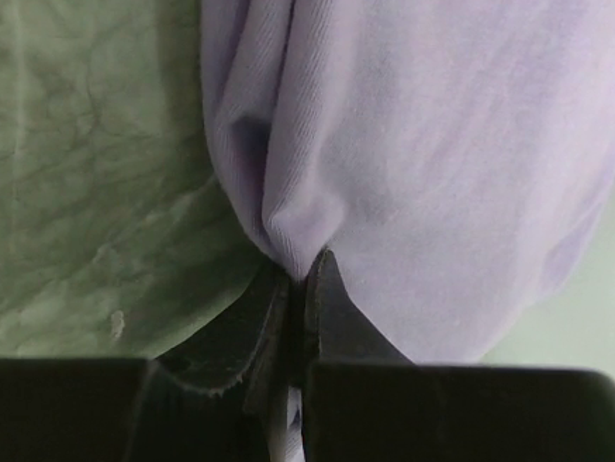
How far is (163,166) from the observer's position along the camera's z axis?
11.6cm

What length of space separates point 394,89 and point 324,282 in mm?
51

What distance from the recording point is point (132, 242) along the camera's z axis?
0.397ft

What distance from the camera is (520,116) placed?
17.4 centimetres

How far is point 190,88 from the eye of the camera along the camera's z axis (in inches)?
4.35

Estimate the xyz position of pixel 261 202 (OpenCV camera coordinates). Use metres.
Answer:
(-0.010, -0.007, 0.124)

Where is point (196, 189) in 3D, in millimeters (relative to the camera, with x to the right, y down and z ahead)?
(-25, -10, 126)

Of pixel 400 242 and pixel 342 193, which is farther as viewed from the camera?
pixel 400 242

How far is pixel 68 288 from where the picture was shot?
116 millimetres

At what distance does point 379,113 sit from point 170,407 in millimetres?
104

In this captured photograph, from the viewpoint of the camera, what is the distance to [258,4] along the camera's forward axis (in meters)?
0.101

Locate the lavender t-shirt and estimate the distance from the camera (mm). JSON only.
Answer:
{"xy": [424, 69], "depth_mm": 137}

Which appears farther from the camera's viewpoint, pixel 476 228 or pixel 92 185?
pixel 476 228

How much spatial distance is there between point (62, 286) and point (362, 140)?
7.4cm

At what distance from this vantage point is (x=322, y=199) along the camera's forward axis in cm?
13.3

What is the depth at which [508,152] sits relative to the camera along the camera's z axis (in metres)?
0.179

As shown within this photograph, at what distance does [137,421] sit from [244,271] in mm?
118

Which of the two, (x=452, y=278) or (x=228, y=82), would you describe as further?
(x=452, y=278)
